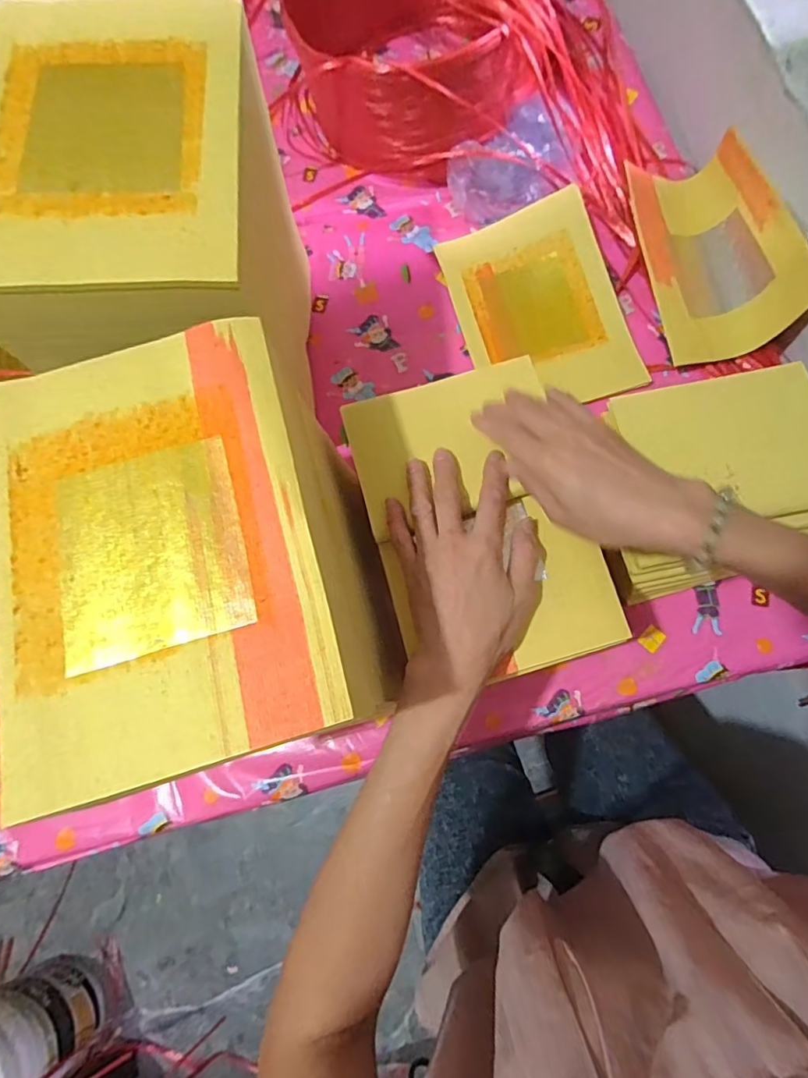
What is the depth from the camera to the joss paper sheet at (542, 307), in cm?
56.7
